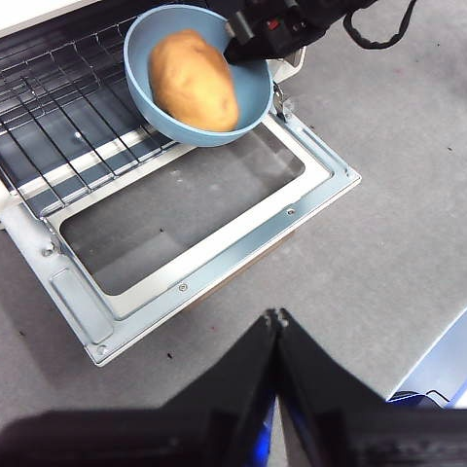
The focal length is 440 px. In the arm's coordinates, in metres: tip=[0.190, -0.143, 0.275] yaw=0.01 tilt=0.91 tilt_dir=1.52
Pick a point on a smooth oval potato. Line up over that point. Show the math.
Smooth oval potato: pixel (192, 83)
Going straight down, the gripper lands at: (250, 449)
Offset right in the picture ≈ -0.059 m
Offset up in the picture ≈ 0.264 m
Picture right, in the arm's axes = (cos(yaw), sin(yaw)) = (cos(0.01), sin(0.01)) = (1.000, 0.010)
Picture up, in the arm's axes = (-sin(yaw), cos(yaw)) = (-0.010, 1.000)
Move = offset right × picture right + offset up × picture up = -0.059 × (1.000, 0.010) + 0.264 × (-0.010, 1.000) = (-0.062, 0.263) m
Goal = tip + move = (0.190, -0.143) + (-0.062, 0.263) = (0.128, 0.120) m
Distance to move = √((-0.062)² + 0.263²) = 0.270 m
Lined up already (within 0.02 m)? 0.270 ≥ 0.02, so no
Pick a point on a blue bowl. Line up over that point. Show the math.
Blue bowl: pixel (157, 23)
Going straight down, the gripper lands at: (250, 449)
Offset right in the picture ≈ -0.090 m
Offset up in the picture ≈ 0.303 m
Picture right, in the arm's axes = (cos(yaw), sin(yaw)) = (cos(0.01), sin(0.01)) = (1.000, 0.010)
Picture up, in the arm's axes = (-sin(yaw), cos(yaw)) = (-0.010, 1.000)
Move = offset right × picture right + offset up × picture up = -0.090 × (1.000, 0.010) + 0.303 × (-0.010, 1.000) = (-0.093, 0.302) m
Goal = tip + move = (0.190, -0.143) + (-0.093, 0.302) = (0.097, 0.159) m
Distance to move = √((-0.093)² + 0.302²) = 0.316 m
Lined up already (within 0.02 m)? 0.316 ≥ 0.02, so no
